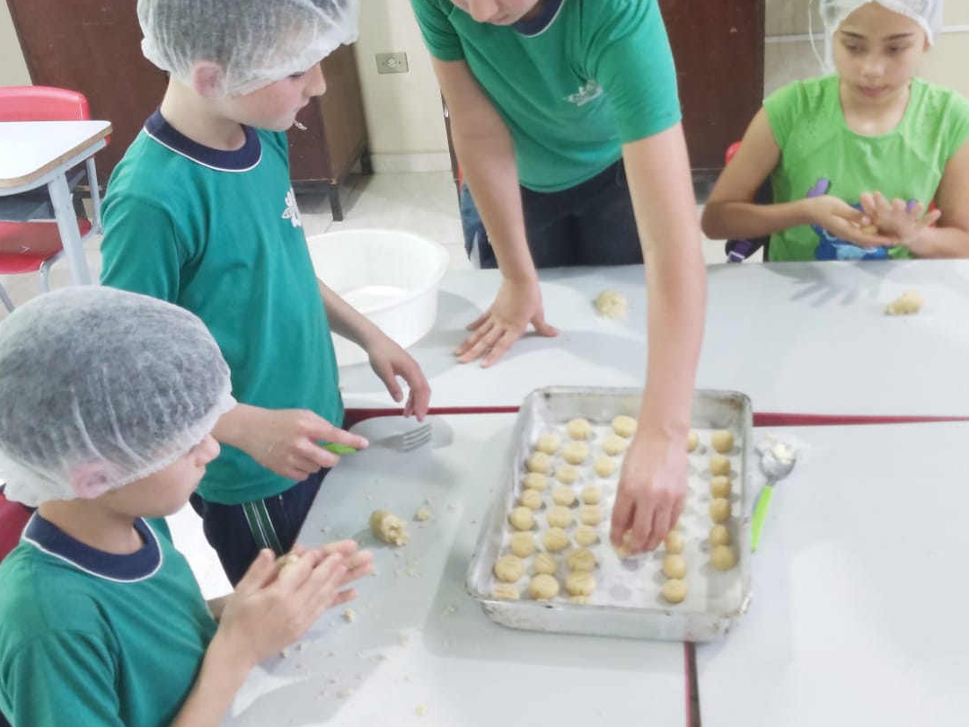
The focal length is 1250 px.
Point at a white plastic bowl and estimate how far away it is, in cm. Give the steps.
Pixel: (382, 280)
Edges: (319, 235), (435, 319)
Span in the image = √((435 − 319)² + (319 − 235)²) = 143 px
Physical span ≈ 24.2 cm
Depth = focal length × physical span / span in the image = 1250 × 24.2 / 143 = 211.5 cm
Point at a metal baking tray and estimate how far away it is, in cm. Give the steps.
Pixel: (613, 575)
Edges: (475, 554), (748, 509)
Span in the image = √((748 − 475)² + (554 − 509)²) = 277 px
Physical span ≈ 30.2 cm
Depth = focal length × physical span / span in the image = 1250 × 30.2 / 277 = 136.3 cm
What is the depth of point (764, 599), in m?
1.328
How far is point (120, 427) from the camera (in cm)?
116.9
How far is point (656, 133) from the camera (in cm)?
150.7
